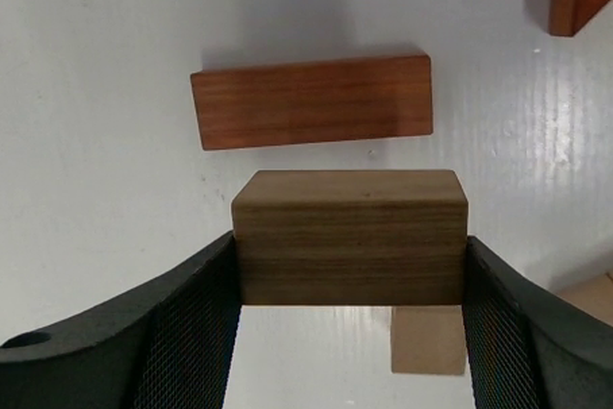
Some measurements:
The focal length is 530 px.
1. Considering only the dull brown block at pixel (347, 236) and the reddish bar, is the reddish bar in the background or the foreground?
The background.
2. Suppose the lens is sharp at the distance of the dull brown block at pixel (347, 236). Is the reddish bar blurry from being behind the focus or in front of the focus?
Behind the focus.
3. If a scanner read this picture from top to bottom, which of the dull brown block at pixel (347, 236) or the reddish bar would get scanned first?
The reddish bar.
